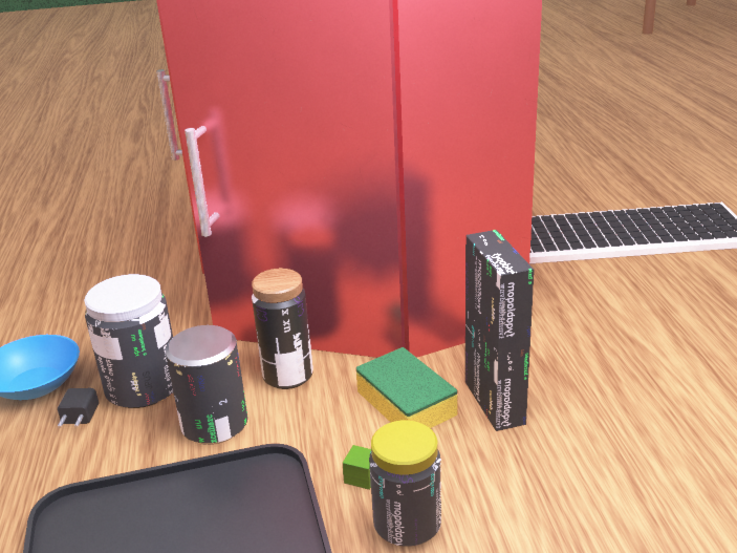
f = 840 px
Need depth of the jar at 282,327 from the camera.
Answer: 36.6 inches
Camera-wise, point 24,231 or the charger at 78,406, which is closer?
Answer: the charger at 78,406
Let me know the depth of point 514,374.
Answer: 34.0 inches
